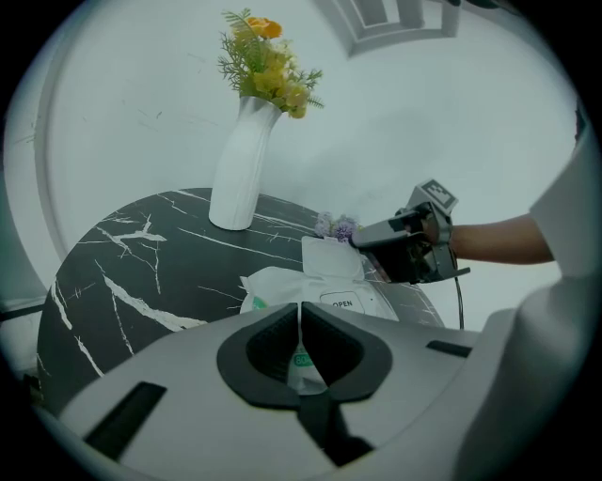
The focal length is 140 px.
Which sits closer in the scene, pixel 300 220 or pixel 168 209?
pixel 168 209

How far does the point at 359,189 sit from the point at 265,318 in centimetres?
62.6

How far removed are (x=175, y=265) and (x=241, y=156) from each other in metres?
0.19

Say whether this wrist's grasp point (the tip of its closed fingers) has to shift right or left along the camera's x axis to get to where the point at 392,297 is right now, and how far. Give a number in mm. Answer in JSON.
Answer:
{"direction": "right", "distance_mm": 202}

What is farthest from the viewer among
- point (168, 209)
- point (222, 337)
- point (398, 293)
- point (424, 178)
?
point (424, 178)

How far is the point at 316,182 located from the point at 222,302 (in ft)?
2.19

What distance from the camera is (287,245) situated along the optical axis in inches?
11.70

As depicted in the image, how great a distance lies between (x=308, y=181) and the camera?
707 millimetres

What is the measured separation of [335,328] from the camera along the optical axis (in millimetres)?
69

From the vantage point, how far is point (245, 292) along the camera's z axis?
162 mm

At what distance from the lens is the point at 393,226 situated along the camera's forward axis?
0.17m

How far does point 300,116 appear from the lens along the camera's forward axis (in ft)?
0.84

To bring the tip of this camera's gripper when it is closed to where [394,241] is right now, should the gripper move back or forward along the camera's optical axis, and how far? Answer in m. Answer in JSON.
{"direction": "forward", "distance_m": 0.059}

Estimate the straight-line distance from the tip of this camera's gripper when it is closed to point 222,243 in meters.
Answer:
0.18

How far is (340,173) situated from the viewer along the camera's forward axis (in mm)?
610

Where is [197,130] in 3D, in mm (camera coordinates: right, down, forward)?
(-287, -301, 287)

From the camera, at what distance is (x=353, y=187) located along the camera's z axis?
0.59 m

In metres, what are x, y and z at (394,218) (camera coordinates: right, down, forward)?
(0.131, -0.026, 0.174)

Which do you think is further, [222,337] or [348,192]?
[348,192]

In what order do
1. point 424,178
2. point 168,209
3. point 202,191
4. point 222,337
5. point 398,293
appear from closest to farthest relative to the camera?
point 222,337 < point 168,209 < point 398,293 < point 202,191 < point 424,178

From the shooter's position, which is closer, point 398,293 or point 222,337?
point 222,337

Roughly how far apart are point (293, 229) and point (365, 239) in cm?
22.5

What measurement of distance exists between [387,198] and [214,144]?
0.65 metres

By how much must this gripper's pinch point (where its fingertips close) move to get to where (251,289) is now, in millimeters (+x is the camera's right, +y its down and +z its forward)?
(-55, -1, 21)

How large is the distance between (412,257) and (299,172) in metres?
0.68

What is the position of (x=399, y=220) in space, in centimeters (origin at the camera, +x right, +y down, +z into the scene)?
(13.6, -2.3, 17.0)

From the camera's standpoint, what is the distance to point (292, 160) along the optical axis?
63.3 cm
